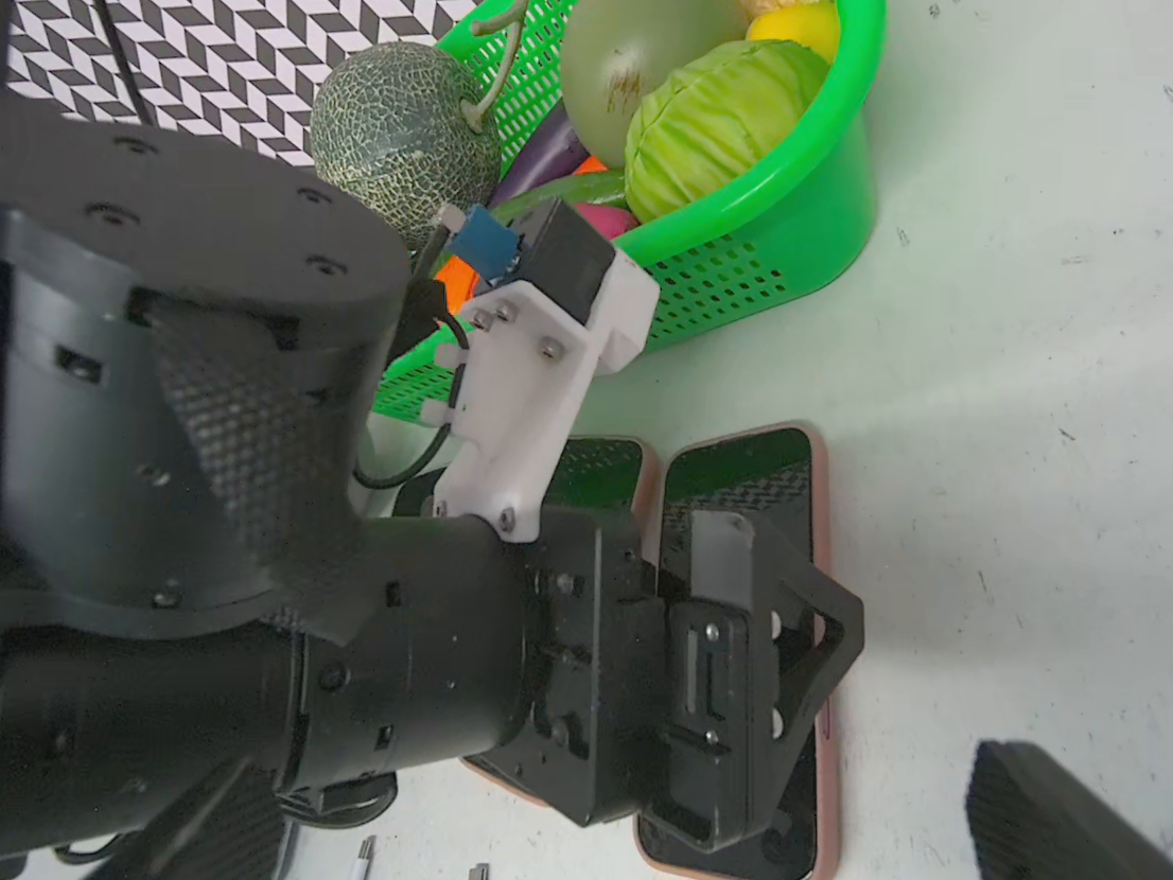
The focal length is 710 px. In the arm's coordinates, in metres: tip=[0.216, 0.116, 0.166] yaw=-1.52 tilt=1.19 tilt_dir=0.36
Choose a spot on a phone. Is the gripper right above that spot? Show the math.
Phone: at (750, 468)
Where the gripper would land: (919, 850)
Error right in the image ≈ -0.026 m
Error up in the image ≈ 0.115 m
Image right, in the arm's axes = (cos(yaw), sin(yaw)) = (cos(-1.52), sin(-1.52)) = (0.051, -0.999)
Image up, in the arm's axes = (-sin(yaw), cos(yaw)) = (0.999, 0.051)
Move = error right · image right + error up · image up = -0.026 · (0.051, -0.999) + 0.115 · (0.999, 0.051) = (0.114, 0.032) m
Goal = tip + move = (0.216, 0.116) + (0.114, 0.032) = (0.330, 0.148) m
Distance to move = √(0.114² + 0.032²) = 0.118 m
Lined up (within 0.02 m)? 0.118 ≥ 0.02, so no
